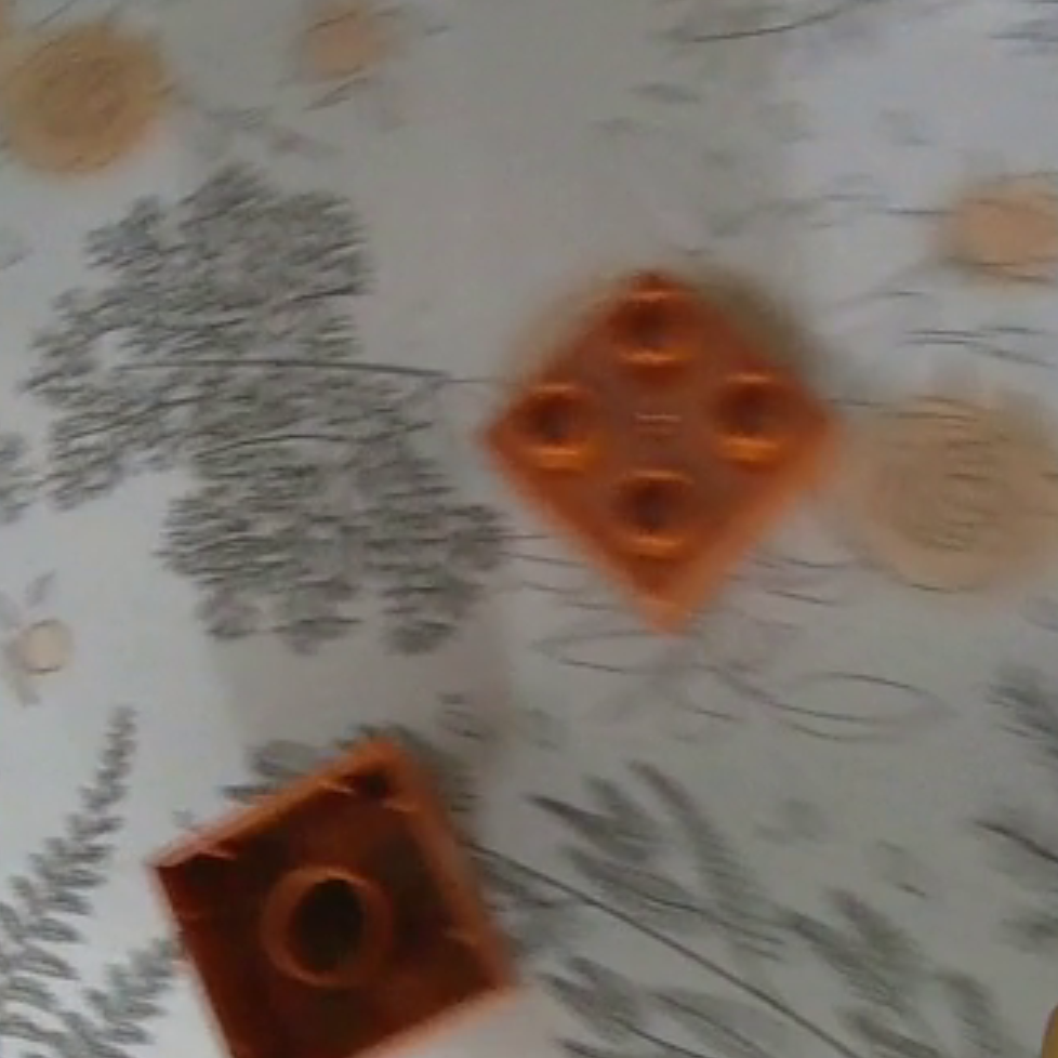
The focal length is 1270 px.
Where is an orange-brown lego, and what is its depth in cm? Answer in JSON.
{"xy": [329, 916], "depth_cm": 14.4}
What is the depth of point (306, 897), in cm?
14.5
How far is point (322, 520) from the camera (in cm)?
17.8
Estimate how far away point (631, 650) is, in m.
0.166
